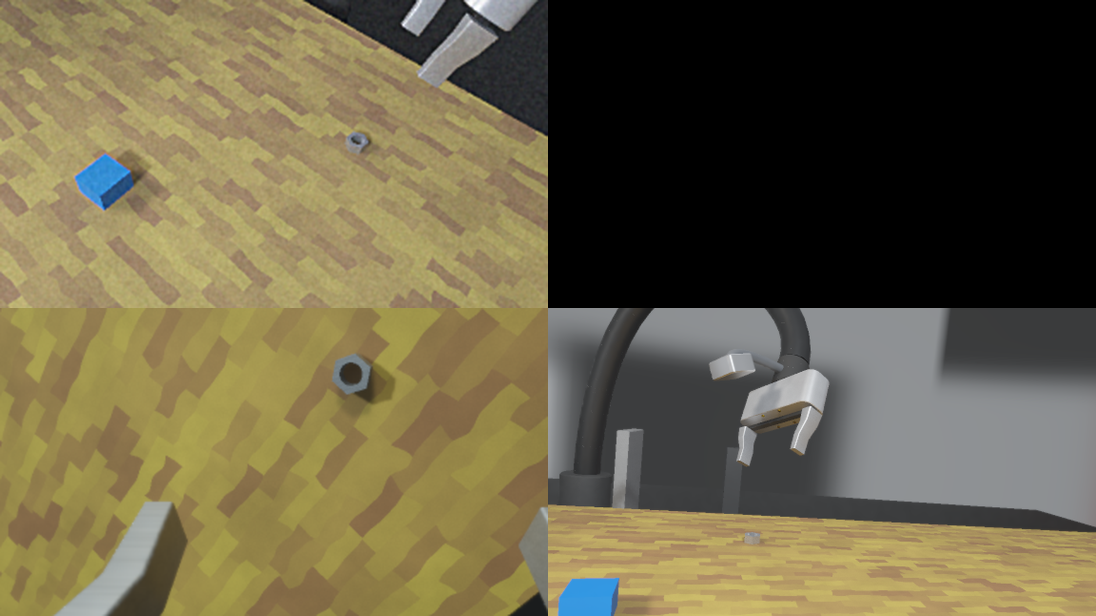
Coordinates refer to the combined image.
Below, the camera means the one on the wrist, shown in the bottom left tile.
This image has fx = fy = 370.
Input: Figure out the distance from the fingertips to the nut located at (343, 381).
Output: 11.0 centimeters
